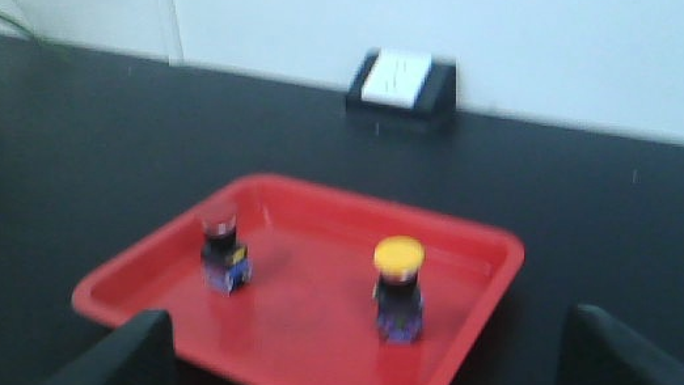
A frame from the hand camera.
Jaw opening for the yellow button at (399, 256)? It's about 0.038m across.
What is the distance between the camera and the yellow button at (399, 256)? Its depth is about 0.493m.
